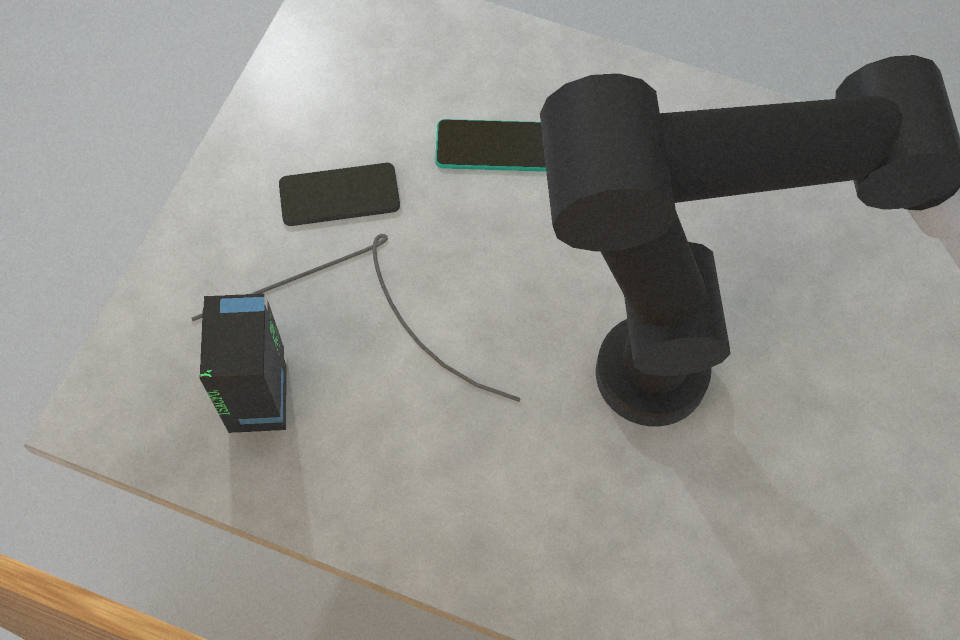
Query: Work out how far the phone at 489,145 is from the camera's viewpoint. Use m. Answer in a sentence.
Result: The phone at 489,145 sits 1.52 m from the camera.
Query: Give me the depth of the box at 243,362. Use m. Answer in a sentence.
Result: The box at 243,362 has a depth from the camera of 1.22 m.
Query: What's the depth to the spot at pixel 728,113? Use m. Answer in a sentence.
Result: The distance from the camera to the spot at pixel 728,113 is 1.00 m.
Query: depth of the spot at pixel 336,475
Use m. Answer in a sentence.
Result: The spot at pixel 336,475 appears at a camera distance of 1.34 m.
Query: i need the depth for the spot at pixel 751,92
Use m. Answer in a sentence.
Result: Judging by eye, the spot at pixel 751,92 is 1.57 m from the camera.
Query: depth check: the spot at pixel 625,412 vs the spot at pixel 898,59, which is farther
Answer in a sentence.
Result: Of the pair the spot at pixel 625,412 and the spot at pixel 898,59, the one farther out is the spot at pixel 625,412.
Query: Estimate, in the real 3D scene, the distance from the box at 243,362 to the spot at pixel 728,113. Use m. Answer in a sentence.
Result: The box at 243,362 and the spot at pixel 728,113 are 0.54 m apart.
